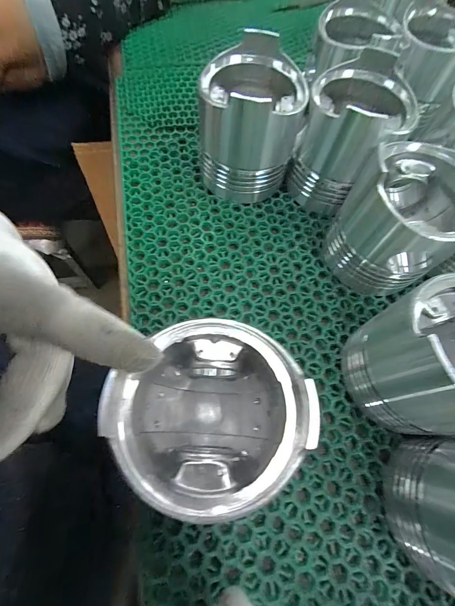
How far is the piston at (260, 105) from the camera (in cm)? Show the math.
Opposite edges: (253, 28), (253, 203)
Real size ≈ 15.4 cm
Size in the image = 203 − 28 = 175 px
Focal length ≈ 290 px
Distance from the camera = focal length × real size ÷ size in the image = 290 × 15.4 ÷ 175 = 25.5 cm
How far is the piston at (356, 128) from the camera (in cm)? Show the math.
Opposite edges: (397, 72), (286, 188)
Real size ≈ 14.1 cm
Size in the image = √((397 − 286)² + (188 − 72)²) = 161 px
Distance from the camera = focal length × real size ÷ size in the image = 290 × 14.1 ÷ 161 = 25.4 cm
